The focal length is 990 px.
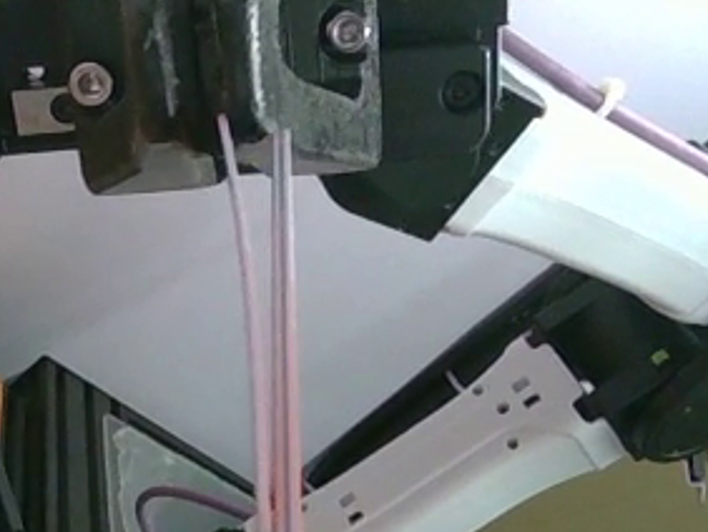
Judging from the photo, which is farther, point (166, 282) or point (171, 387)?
point (171, 387)

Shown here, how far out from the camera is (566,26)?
0.72 metres

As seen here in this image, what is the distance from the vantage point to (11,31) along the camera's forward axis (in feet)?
0.56

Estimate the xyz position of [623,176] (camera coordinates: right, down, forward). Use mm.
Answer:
(94, -32, 357)

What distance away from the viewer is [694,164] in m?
0.41

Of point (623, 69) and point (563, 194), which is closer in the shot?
point (563, 194)

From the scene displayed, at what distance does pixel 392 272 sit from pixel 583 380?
1.130ft

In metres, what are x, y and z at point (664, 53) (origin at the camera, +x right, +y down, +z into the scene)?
(0.232, -0.160, 0.761)

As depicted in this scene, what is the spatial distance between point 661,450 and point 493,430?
7.8 cm

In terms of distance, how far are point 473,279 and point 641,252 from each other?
0.46 meters

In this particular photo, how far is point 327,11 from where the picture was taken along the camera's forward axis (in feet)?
0.50

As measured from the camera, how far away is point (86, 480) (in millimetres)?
711

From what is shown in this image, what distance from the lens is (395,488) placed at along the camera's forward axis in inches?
20.03

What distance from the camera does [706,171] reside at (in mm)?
413

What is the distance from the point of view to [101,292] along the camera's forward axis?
762 millimetres

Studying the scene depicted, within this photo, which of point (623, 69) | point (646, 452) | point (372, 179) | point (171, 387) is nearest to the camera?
point (372, 179)

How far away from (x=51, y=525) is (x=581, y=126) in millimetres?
471

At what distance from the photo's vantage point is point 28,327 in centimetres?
76.1

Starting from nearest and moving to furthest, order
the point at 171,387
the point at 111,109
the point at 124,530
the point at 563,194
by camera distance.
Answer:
1. the point at 111,109
2. the point at 563,194
3. the point at 124,530
4. the point at 171,387

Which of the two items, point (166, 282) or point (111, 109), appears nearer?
point (111, 109)

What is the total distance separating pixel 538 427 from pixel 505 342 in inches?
14.98

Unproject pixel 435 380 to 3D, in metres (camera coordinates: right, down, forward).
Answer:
(0.070, 0.101, 0.885)

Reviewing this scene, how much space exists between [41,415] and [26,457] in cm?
4.2
